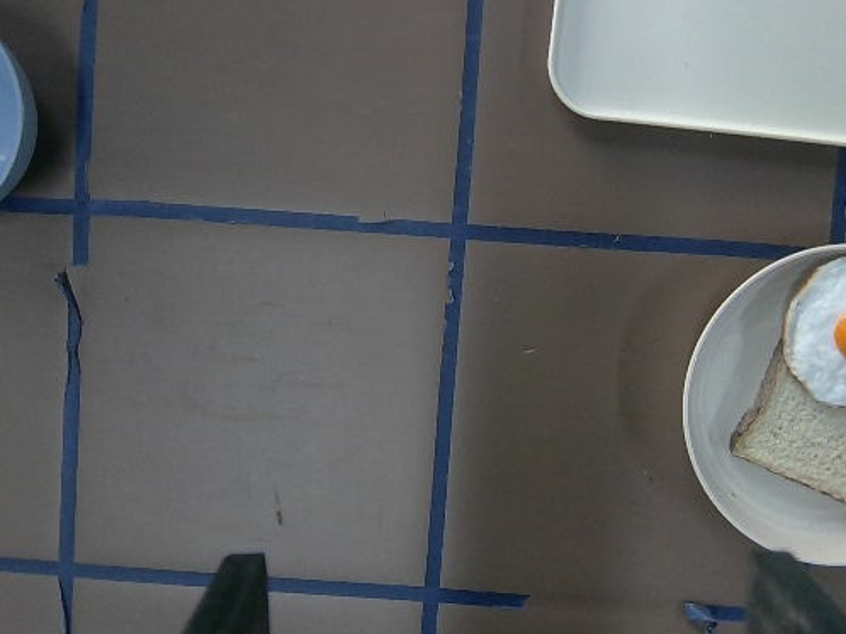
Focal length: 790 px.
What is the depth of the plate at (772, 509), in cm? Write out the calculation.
Real size ~ 19.9 cm
Edges: (830, 245), (830, 565)
Size in the image = 565 - 245 = 320 px
Depth = focal length * real size / size in the image = 790 * 19.9 / 320 = 49.1 cm
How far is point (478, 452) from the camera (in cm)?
51.2
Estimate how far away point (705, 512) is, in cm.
51.2
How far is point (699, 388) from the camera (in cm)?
49.1
